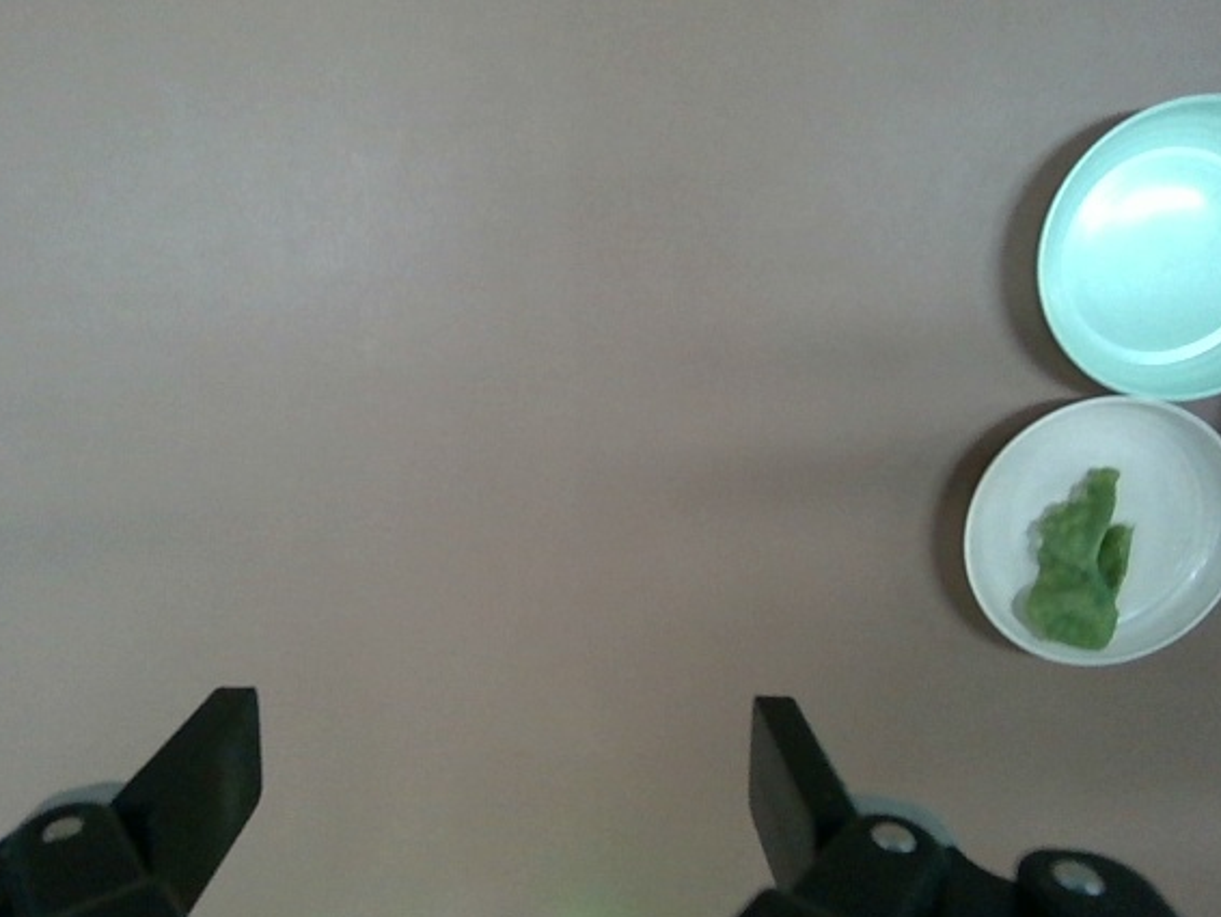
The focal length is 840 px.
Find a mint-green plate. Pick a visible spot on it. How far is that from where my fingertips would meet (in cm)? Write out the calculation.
Where the fingertips would meet: pixel (506, 737), depth ≈ 16.4 cm
Mint-green plate: pixel (1140, 266), depth ≈ 56.9 cm
Forward = object depth - fingertip depth = 56.9 - 16.4 = 40.5 cm
Right of the fingertips ≈ 40.9 cm
Down from the fingertips ≈ -16.9 cm
Straight-line distance = √(forward² + right² + down²) = √(40.5² + 40.9² + (-16.9)²) = 60.0 cm
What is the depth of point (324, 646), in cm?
63.8
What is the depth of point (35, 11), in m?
0.56
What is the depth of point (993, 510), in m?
0.60
